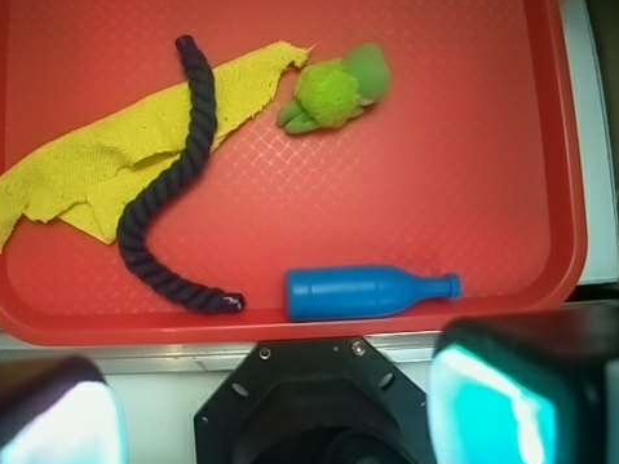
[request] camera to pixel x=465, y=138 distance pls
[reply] 30.1 centimeters
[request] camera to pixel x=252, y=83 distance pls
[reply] 28.0 centimeters
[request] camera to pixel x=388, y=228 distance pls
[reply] 29.1 centimeters
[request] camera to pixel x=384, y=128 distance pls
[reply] 29.5 centimeters
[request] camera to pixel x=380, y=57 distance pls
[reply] 26.8 centimeters
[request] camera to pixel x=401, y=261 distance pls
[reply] 29.0 centimeters
